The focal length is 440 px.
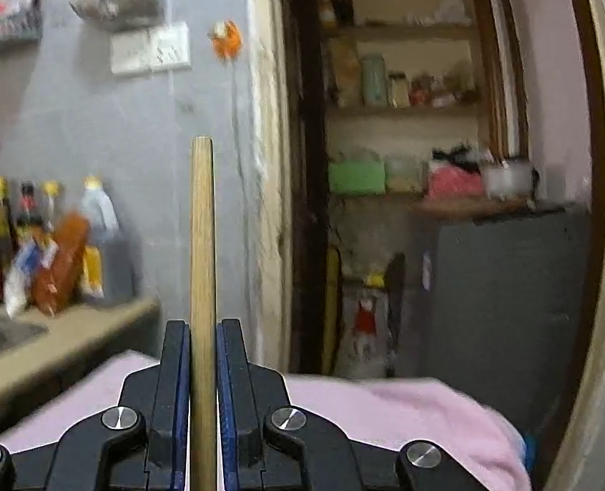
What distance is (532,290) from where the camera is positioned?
110.1cm

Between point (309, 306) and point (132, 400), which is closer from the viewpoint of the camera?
point (132, 400)

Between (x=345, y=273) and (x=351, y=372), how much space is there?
521 millimetres

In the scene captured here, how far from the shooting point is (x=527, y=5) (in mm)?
1385

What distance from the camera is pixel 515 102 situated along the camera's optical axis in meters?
1.72

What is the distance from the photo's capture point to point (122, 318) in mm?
747

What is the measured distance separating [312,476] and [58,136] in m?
0.98

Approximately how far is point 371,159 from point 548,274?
3.741ft

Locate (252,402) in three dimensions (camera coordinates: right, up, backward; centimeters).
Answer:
(-0.9, -3.2, -8.5)

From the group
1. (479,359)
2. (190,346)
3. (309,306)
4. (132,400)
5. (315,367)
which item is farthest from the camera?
(315,367)

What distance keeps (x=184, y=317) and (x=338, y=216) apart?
4.454 ft

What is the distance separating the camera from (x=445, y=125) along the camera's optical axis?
198.6cm

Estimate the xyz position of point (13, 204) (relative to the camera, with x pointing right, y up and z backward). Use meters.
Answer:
(-0.675, 0.093, -0.871)

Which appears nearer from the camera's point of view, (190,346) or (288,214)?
(190,346)

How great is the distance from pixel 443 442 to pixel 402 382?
0.383 ft

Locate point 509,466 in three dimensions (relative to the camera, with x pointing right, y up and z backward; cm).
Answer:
(20.4, -20.1, -34.0)

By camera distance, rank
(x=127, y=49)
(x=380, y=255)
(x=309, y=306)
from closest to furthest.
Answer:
(x=127, y=49) → (x=309, y=306) → (x=380, y=255)

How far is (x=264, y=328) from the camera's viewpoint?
85.2cm

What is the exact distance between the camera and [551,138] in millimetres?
1412

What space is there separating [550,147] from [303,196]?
38.22 inches

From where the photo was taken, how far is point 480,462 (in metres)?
0.34

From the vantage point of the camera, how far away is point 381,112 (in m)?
2.02

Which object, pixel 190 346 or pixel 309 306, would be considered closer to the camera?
pixel 190 346
